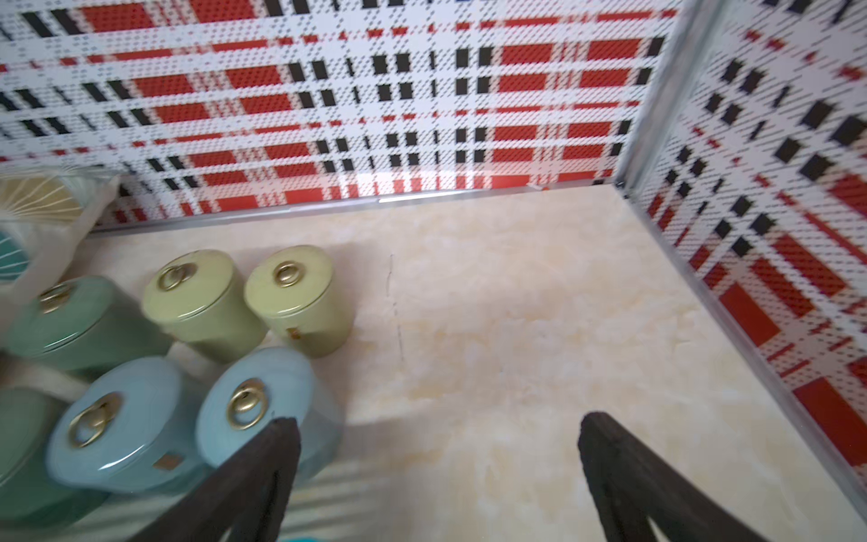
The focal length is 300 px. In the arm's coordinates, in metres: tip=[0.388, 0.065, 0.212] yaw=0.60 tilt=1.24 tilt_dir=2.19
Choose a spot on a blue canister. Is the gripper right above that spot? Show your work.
Blue canister: at (255, 404)
Spot straight below the gripper: (451, 527)
Gap right in the picture: about -0.134 m
Gap up in the picture: about 0.053 m
Picture right, in the arm's axes = (cos(yaw), sin(yaw)) = (cos(0.60), sin(0.60)) = (0.825, 0.565)
Picture up, in the arm's axes = (-sin(yaw), cos(yaw)) = (-0.565, 0.825)
Move = gap right * picture right + gap up * picture up = -0.134 * (0.825, 0.565) + 0.053 * (-0.565, 0.825) = (-0.140, -0.032) m
New position = tip + move = (0.388, 0.065) + (-0.140, -0.032) = (0.248, 0.033) m
Length of the move = sqrt((-0.140)^2 + (-0.032)^2) = 0.144 m
Lined up (within 0.02 m)? 0.144 >= 0.02, so no
